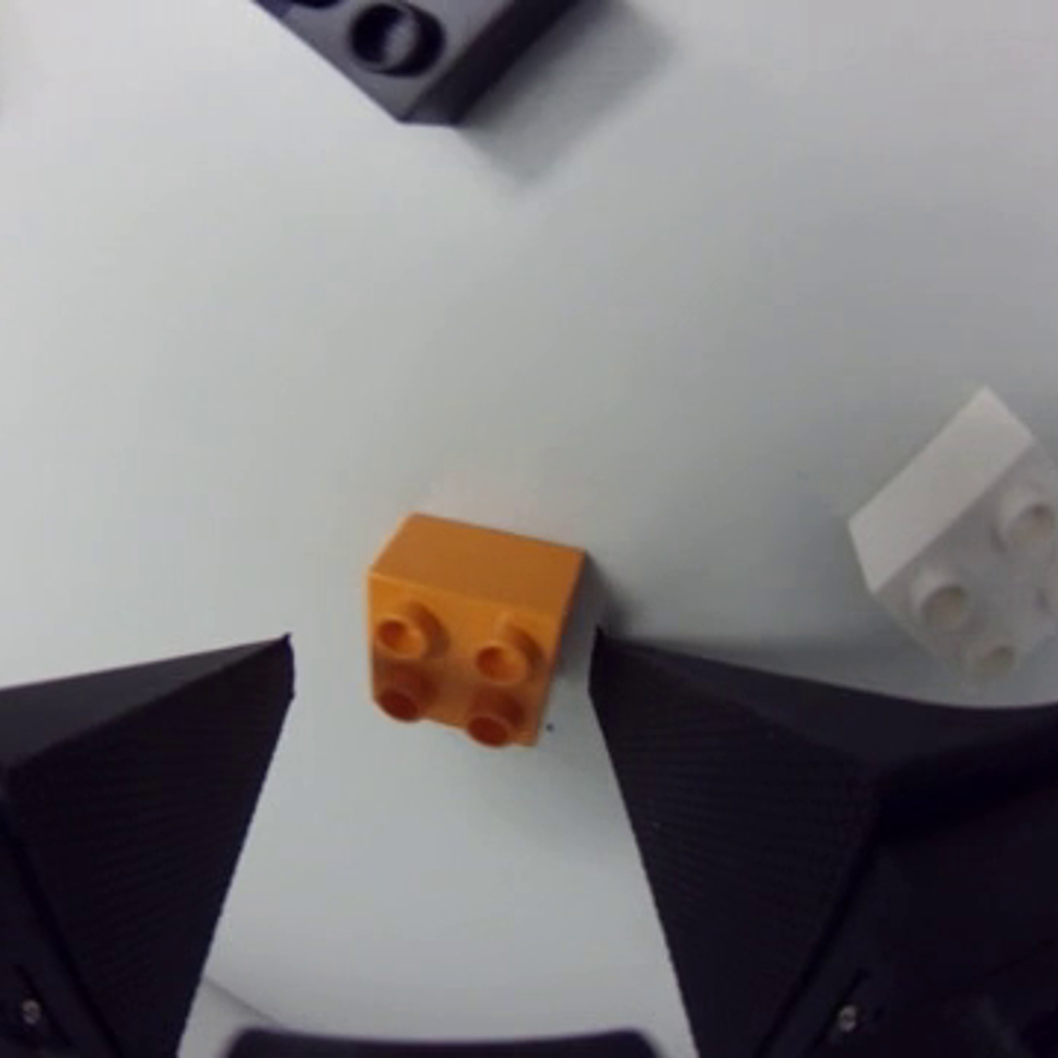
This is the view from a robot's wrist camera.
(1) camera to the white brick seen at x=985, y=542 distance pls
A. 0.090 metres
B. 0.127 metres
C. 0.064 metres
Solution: C
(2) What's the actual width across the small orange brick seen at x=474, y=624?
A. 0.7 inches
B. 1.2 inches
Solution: B
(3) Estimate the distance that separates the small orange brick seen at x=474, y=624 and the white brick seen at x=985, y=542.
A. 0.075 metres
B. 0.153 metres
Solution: A
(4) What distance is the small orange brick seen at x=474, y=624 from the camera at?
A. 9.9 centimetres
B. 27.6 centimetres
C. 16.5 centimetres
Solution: A
